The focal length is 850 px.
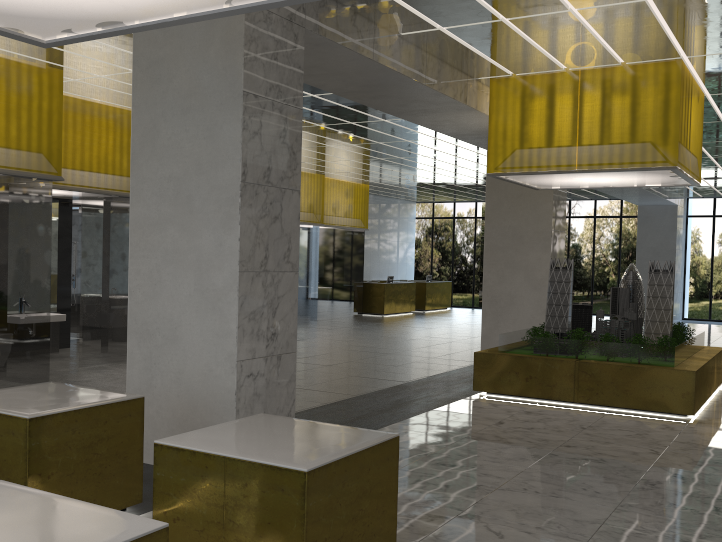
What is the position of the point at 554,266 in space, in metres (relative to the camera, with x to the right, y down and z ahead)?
(3.86, -0.09, 18.70)

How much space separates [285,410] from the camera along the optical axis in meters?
10.5

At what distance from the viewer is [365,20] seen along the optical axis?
12183 mm

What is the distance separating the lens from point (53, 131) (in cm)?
1488

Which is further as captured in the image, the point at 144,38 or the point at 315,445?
the point at 144,38

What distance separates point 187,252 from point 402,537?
3951 mm

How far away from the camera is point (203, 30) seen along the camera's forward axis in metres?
9.63

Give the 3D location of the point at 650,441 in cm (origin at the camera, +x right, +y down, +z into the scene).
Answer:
(408, 248, 1341)

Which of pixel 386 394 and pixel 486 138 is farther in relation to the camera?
pixel 486 138

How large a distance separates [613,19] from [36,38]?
8.85 metres

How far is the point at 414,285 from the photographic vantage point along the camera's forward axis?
140 feet

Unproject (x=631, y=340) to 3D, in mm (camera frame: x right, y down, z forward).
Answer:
(4770, 1269, 16725)

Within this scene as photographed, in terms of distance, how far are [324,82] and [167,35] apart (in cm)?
439

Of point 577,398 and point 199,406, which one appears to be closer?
point 199,406

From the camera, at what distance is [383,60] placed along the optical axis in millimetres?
12768

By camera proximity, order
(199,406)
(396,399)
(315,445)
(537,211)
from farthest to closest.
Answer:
(537,211), (396,399), (199,406), (315,445)

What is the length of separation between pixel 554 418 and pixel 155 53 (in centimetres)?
896

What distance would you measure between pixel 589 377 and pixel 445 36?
6.61 meters

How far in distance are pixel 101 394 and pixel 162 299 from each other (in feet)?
6.92

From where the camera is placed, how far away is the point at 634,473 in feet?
36.9

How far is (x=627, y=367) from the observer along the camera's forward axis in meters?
15.8

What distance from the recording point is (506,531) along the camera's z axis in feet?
27.7

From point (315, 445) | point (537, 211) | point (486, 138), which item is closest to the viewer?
point (315, 445)
